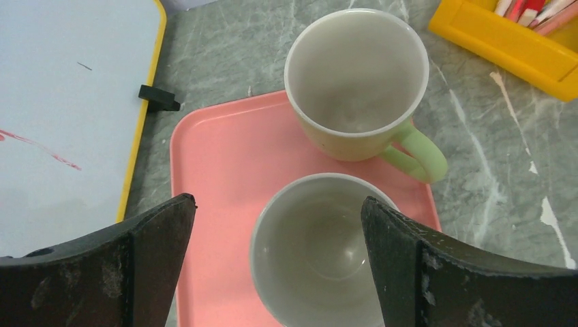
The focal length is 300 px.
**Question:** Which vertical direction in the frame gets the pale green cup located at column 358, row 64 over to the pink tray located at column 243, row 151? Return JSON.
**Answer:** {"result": "down"}

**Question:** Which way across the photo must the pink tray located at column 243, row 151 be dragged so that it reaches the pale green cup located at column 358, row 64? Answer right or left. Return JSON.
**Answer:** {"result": "right"}

